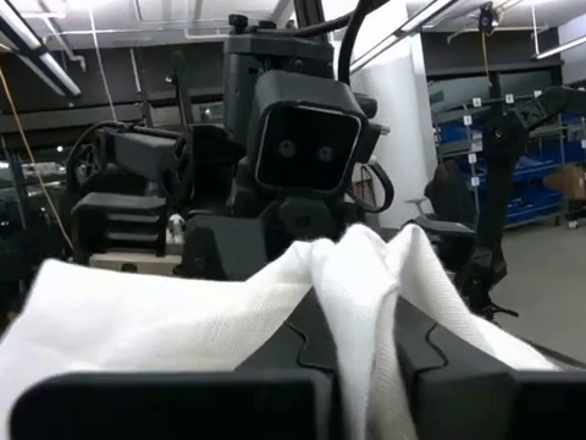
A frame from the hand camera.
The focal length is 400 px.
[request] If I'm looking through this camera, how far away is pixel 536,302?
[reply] roughly 2.90 metres
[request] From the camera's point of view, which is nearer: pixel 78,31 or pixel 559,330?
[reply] pixel 559,330
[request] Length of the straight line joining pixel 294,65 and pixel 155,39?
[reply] roughly 4.99 metres
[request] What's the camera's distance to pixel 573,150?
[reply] roughly 4.71 metres
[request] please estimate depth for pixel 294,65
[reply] roughly 0.23 metres
